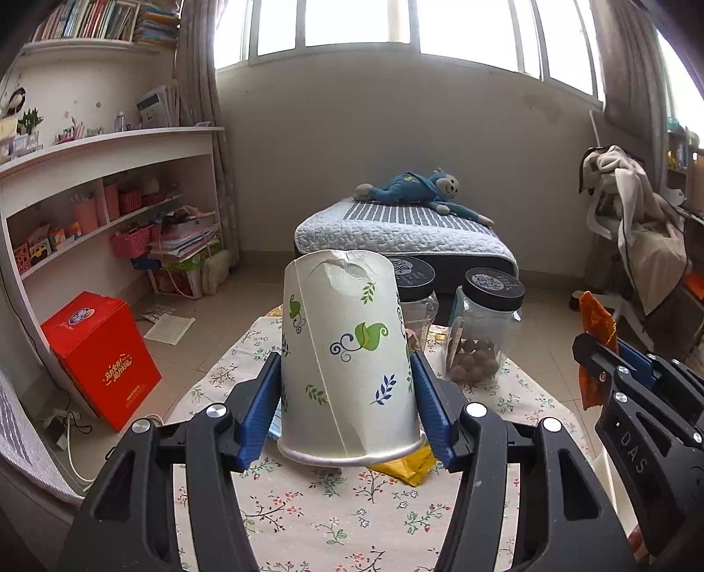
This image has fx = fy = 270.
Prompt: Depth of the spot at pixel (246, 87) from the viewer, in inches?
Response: 37.3 in

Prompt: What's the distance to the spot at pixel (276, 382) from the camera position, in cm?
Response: 10.1 cm

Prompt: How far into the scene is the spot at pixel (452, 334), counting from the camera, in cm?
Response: 37.6 cm

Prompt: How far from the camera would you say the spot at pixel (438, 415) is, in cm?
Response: 7.6 cm

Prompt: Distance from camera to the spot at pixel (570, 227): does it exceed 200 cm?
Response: no

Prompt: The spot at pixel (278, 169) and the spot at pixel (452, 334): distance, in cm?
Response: 109.3 cm

